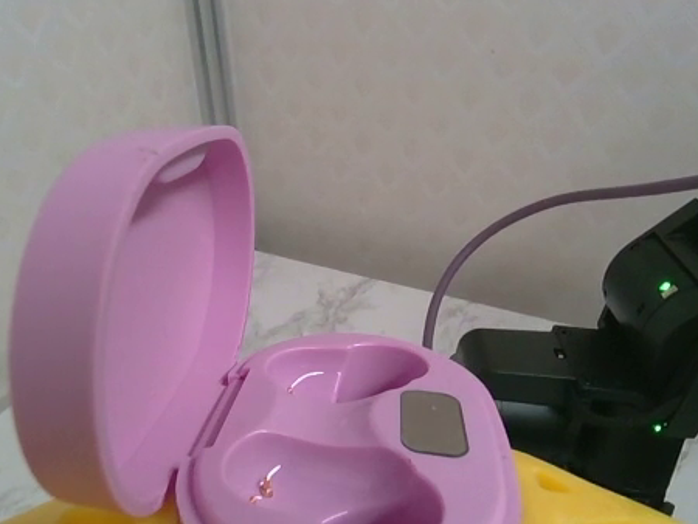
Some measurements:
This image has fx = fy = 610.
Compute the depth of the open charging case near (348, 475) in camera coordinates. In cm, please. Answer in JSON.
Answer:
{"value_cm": 6.9}
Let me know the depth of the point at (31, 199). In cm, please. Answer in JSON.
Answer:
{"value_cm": 61.8}
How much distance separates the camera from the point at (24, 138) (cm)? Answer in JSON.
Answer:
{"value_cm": 59.8}
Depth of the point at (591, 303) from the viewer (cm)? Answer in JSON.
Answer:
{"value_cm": 74.9}
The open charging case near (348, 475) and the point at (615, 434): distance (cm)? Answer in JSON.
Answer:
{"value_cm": 27.1}
